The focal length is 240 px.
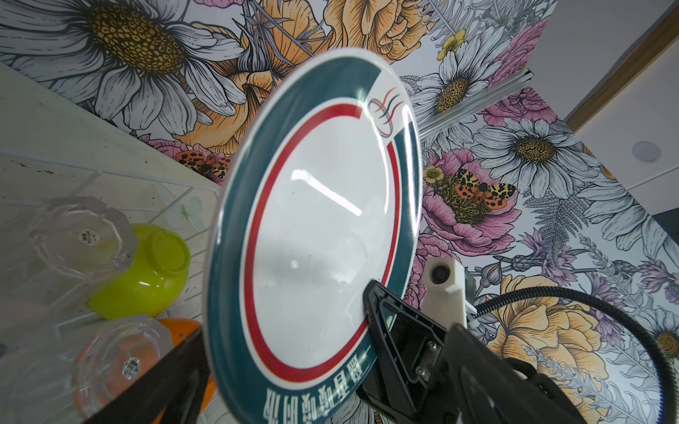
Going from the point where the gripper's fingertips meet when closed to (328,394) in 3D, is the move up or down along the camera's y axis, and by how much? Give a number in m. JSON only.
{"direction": "down", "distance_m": 0.049}

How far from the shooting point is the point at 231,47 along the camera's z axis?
0.383 metres

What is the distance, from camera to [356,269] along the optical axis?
6.40 inches

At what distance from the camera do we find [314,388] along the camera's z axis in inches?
4.88

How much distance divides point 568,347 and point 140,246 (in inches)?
34.12

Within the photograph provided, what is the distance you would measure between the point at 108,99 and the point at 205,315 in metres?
0.477

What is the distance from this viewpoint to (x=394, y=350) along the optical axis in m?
0.166

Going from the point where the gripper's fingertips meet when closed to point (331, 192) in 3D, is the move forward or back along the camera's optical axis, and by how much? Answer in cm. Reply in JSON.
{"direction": "forward", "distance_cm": 3.5}

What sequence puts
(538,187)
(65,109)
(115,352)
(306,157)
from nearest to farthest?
(306,157)
(115,352)
(65,109)
(538,187)

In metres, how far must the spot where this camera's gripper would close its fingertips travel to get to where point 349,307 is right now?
0.067

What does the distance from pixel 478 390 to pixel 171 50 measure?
1.581 ft

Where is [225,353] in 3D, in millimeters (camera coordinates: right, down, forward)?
(-33, 44, 75)

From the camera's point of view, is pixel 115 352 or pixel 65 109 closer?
pixel 115 352

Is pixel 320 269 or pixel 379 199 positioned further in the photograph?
pixel 379 199

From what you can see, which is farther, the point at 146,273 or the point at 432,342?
the point at 146,273

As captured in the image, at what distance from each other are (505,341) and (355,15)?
2.514ft

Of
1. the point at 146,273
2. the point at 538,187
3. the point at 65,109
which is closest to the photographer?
the point at 146,273

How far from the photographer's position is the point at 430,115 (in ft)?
2.495

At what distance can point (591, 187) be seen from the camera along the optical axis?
2.083 feet

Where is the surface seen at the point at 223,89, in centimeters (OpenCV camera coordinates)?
(-19.5, -19.6, 43.4)

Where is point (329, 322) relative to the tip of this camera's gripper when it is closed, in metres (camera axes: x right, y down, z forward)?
(0.000, 0.014, 0.046)

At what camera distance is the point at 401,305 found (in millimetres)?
185

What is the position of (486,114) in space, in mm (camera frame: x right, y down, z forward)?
(501, -270, 766)

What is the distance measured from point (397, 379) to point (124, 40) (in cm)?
48.3

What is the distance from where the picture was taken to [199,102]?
0.436 m

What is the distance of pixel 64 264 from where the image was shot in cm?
16.1

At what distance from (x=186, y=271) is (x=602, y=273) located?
2.928 feet
